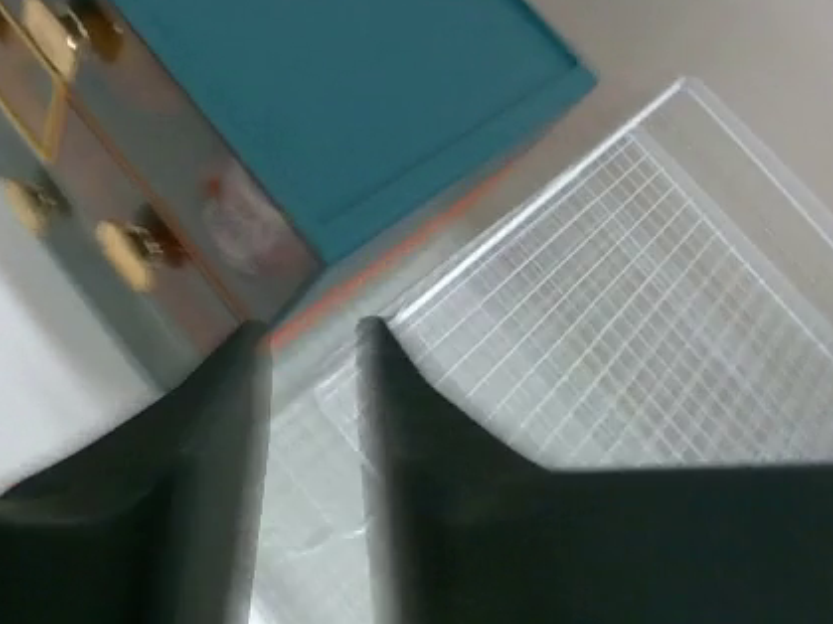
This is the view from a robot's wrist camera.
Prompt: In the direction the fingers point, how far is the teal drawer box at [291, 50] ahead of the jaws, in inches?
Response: Close to 8.3 in.

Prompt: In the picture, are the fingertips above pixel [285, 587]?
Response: Yes.

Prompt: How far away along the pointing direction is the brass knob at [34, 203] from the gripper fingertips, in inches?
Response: Around 9.1 in forward.

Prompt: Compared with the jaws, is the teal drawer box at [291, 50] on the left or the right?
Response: Should be left.

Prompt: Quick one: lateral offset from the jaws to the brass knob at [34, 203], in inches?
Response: Best guess: 6.9 in left.

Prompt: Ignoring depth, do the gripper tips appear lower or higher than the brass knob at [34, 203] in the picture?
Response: The gripper tips are lower in the picture.

